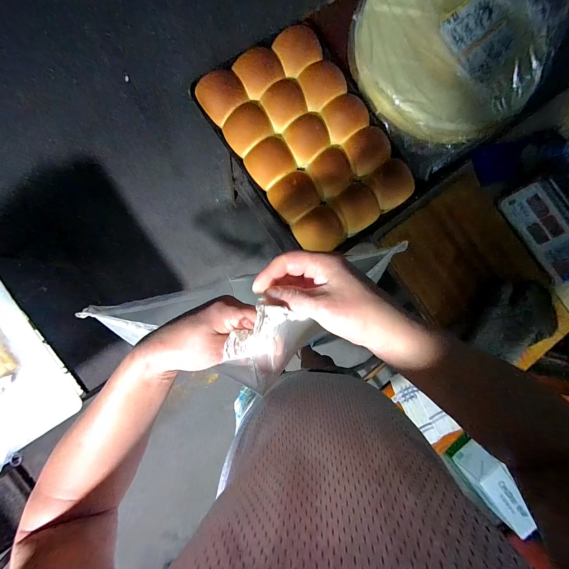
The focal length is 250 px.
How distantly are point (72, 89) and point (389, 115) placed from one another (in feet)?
4.420

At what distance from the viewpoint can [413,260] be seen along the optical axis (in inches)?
28.44

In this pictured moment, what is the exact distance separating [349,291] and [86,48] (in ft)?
5.309

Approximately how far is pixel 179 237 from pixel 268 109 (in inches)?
39.49

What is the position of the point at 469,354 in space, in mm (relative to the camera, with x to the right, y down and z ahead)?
(519, 197, 690)

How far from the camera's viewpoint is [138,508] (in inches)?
50.62

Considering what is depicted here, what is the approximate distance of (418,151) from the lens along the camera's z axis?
0.699 meters

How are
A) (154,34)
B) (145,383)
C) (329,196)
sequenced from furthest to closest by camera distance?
(154,34)
(329,196)
(145,383)

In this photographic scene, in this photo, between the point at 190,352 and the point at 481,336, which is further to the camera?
the point at 481,336

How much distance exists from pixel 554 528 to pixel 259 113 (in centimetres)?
113.2

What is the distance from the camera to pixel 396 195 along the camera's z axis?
69.4 cm

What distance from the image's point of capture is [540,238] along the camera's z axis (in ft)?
2.412

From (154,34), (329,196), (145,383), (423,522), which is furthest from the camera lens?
(154,34)

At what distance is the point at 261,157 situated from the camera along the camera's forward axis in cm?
67.4

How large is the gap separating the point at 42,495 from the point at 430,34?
48.86 inches

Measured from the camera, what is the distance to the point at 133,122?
1292mm

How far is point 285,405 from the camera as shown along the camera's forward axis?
1.179 feet

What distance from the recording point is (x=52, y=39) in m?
0.948

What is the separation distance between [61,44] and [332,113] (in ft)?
3.866

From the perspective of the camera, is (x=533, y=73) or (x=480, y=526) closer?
(x=480, y=526)

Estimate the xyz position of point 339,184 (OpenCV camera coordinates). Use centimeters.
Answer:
(15.0, -27.2, 66.9)

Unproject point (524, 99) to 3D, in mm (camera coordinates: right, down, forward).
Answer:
(707, -545, 723)

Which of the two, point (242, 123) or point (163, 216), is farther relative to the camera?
point (163, 216)
